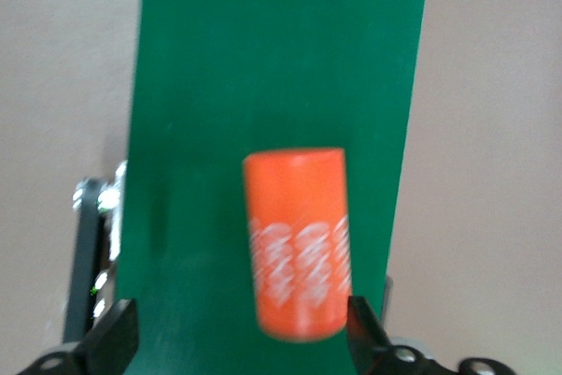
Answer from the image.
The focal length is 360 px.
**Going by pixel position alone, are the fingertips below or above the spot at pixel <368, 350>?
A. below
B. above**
B. above

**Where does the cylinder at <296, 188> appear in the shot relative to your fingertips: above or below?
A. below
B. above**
B. above

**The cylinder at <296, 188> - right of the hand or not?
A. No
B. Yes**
B. Yes

